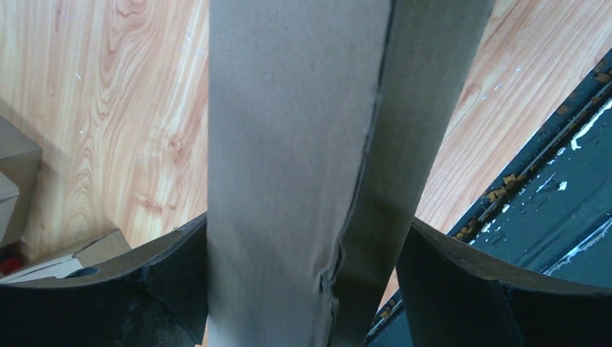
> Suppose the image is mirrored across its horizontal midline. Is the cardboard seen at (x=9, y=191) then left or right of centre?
left
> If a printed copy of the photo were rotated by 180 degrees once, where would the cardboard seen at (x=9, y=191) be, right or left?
right
